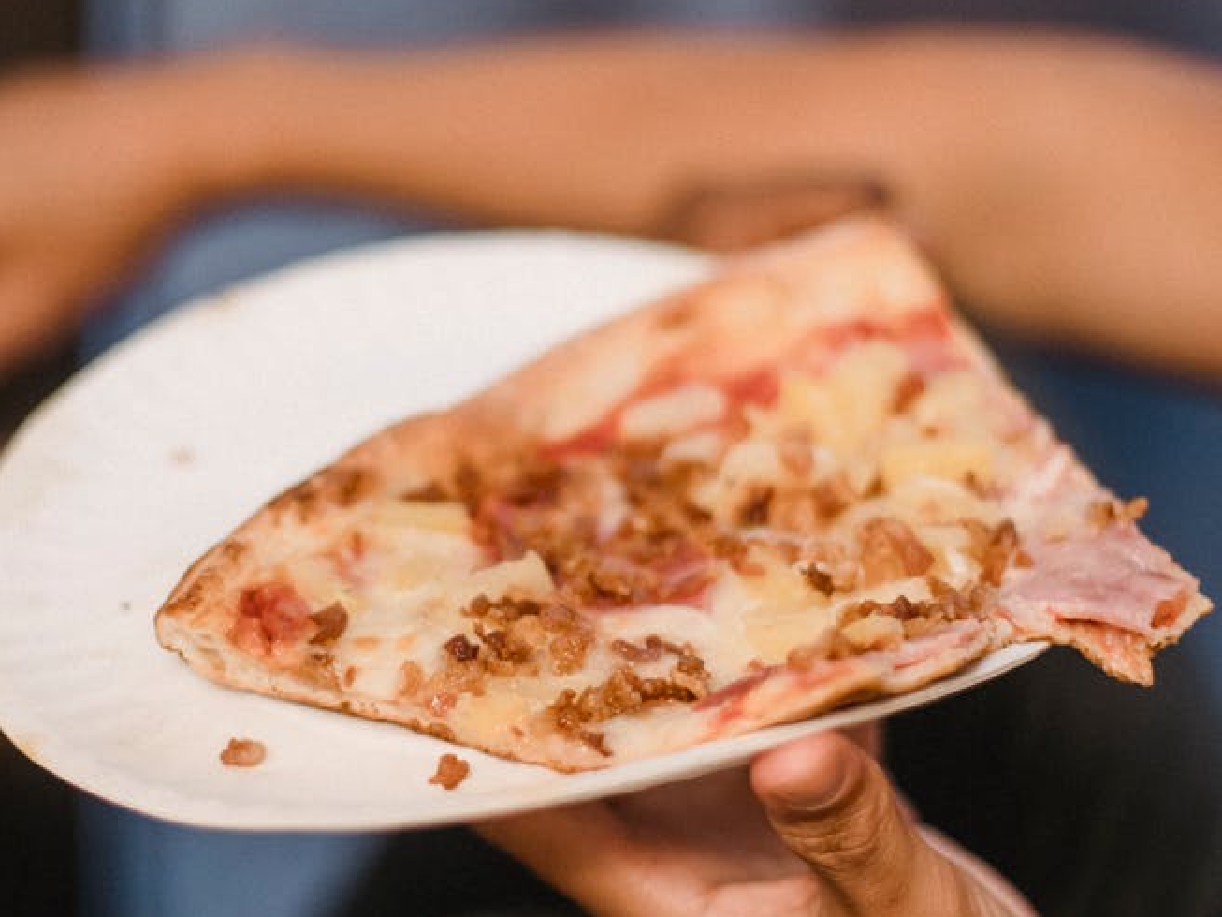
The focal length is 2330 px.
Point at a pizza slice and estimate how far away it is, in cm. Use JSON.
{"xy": [695, 528], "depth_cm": 48.0}
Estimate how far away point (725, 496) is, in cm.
48.8
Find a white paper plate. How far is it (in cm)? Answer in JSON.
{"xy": [214, 466], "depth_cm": 48.9}
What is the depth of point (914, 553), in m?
0.442
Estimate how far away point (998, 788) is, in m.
0.574
